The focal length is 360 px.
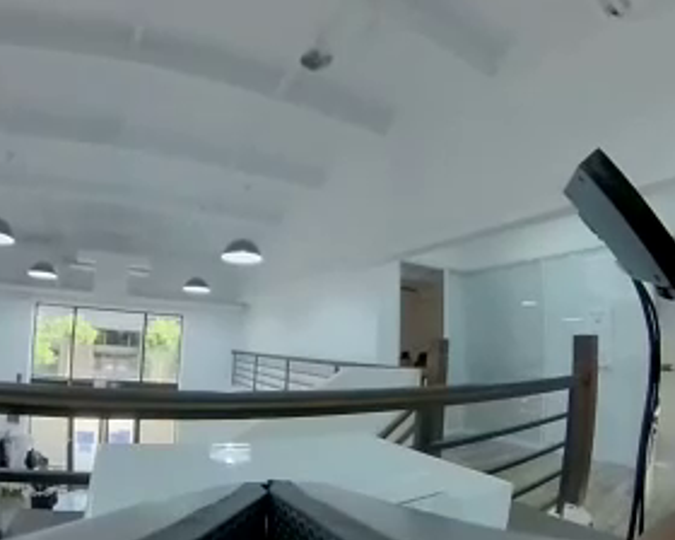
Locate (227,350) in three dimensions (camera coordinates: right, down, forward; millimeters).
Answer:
(-2137, 1596, 6830)

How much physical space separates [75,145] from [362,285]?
4.26 meters

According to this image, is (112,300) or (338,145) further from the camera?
(112,300)

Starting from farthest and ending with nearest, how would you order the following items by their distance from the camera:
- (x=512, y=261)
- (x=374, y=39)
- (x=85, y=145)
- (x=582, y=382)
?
(x=512, y=261) > (x=85, y=145) > (x=374, y=39) > (x=582, y=382)

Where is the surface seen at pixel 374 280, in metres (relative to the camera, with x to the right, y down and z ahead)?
(0.490, 0.139, 4.809)

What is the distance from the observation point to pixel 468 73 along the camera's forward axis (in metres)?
3.46

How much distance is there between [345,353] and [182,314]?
137.82 inches

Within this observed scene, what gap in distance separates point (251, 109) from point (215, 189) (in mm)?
1807

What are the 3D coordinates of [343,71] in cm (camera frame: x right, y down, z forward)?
(10.7, -198.5, 347.0)

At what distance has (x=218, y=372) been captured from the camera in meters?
6.63

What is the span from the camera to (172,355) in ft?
21.04

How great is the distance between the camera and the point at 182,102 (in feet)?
12.12

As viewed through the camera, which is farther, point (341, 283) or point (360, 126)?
point (341, 283)

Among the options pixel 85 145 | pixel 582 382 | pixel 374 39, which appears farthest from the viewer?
pixel 85 145

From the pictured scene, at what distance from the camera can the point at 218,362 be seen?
6.68m

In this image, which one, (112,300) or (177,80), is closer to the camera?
(177,80)

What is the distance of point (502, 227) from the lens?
3117 millimetres

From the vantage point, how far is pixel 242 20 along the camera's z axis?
9.116 feet

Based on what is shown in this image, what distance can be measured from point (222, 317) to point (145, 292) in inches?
62.79

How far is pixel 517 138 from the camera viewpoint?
3.03 metres

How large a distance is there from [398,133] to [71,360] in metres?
6.34

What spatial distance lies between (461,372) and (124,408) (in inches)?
204.96

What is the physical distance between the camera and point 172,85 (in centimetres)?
340.3
